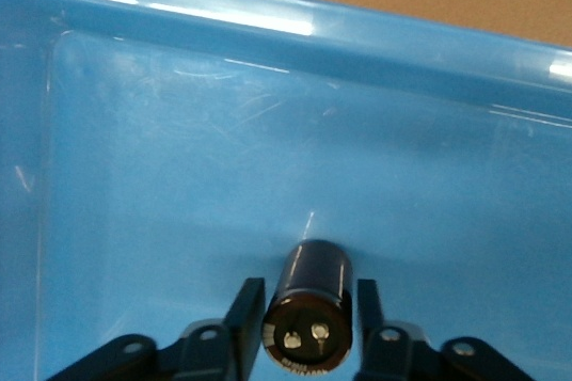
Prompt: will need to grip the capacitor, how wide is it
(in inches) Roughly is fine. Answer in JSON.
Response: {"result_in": 1}

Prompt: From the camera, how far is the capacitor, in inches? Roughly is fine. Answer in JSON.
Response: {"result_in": 5}

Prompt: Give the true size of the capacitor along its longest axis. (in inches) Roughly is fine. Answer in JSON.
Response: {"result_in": 2}

